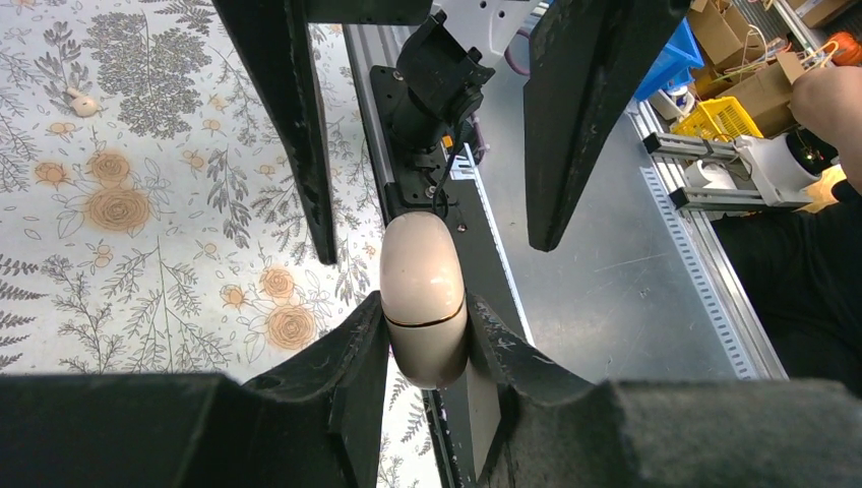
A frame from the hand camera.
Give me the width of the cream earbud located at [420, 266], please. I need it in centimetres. 2.1 centimetres
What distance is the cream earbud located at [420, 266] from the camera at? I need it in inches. 4.4 inches
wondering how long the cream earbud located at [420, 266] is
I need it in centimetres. 5.0 centimetres
